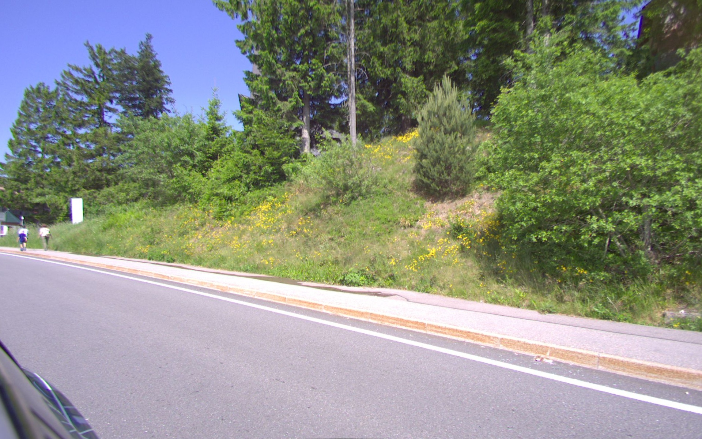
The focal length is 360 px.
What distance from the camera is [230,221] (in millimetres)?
16672

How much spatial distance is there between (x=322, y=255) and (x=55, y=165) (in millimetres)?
45042

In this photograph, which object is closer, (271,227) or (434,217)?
(434,217)

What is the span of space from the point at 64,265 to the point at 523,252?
17170 mm

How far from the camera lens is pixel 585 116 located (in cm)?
615

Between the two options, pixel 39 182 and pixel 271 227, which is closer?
pixel 271 227

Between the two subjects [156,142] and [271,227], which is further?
[156,142]

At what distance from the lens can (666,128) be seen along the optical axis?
6.39 meters

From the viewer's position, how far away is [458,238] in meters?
9.94

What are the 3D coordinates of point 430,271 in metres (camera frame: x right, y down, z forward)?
(2.06, 1.26, 8.92)

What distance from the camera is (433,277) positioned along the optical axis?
8.36 metres

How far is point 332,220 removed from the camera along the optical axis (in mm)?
13025

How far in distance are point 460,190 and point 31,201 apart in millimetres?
49898

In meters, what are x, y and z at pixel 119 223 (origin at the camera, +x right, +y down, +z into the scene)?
(-13.93, 0.31, 22.45)

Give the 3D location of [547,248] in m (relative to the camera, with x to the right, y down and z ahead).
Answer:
(4.29, 0.62, 7.75)

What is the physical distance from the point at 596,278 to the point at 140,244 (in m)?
18.7

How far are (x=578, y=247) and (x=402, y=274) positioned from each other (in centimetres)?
380

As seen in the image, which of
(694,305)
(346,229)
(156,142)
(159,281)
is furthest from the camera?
(156,142)

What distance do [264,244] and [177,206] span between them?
10.2 metres

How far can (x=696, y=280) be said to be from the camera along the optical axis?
5.94 metres

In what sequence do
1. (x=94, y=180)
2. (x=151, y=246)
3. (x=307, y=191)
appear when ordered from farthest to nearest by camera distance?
(x=94, y=180), (x=151, y=246), (x=307, y=191)

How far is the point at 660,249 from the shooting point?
7.17 meters

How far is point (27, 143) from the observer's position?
140 ft
